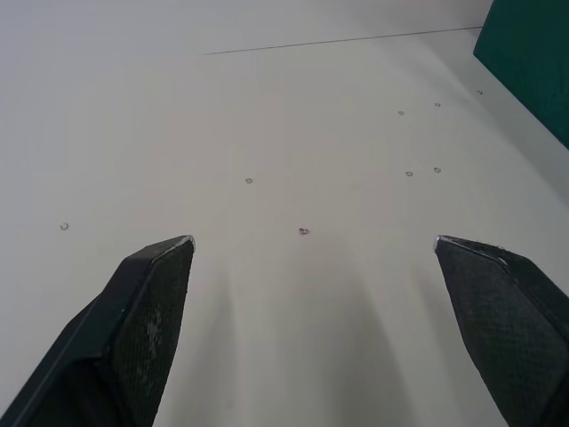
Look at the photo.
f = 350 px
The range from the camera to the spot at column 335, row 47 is 10.6 inches.
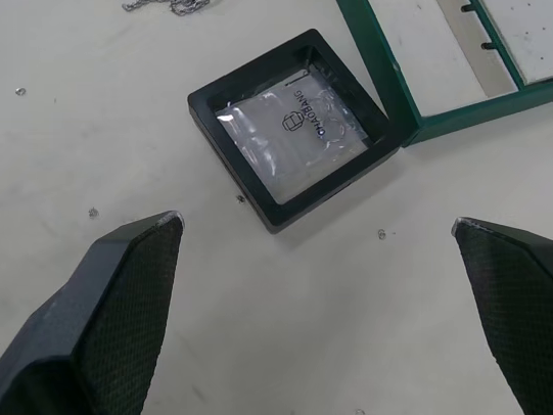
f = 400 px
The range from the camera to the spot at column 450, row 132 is 7.6 inches.
